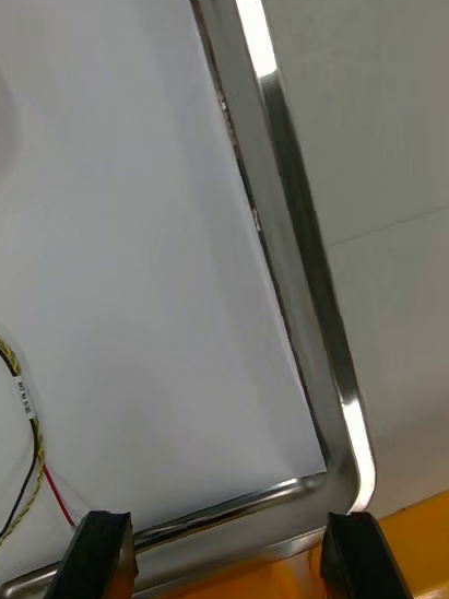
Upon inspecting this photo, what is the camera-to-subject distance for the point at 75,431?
230mm

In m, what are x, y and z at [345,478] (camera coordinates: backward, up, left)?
(-0.238, -0.101, -0.068)

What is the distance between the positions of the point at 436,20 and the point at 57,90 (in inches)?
7.32

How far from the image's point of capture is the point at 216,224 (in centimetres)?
21.8

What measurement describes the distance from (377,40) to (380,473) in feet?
0.80

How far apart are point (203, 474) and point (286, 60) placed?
22.3cm

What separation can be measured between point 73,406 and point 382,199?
19.7 centimetres

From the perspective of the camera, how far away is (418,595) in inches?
8.20

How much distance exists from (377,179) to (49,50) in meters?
0.17

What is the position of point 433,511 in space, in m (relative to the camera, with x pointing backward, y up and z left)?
(-0.264, -0.134, -0.132)

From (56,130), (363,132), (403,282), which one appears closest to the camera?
(56,130)

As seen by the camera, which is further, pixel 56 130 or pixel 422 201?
pixel 422 201

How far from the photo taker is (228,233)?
0.22 meters

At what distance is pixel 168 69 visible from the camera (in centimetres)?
20.0

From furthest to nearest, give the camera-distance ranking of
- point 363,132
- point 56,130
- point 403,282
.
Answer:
1. point 403,282
2. point 363,132
3. point 56,130

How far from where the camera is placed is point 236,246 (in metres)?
0.22

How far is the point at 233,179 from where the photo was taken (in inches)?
8.47

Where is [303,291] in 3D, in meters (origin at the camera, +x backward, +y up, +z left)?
(-0.211, 0.004, -0.038)

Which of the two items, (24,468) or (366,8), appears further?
(24,468)

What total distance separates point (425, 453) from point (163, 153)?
0.24m

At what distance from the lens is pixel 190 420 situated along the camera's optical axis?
23.8 centimetres

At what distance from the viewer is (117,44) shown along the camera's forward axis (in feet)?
0.64
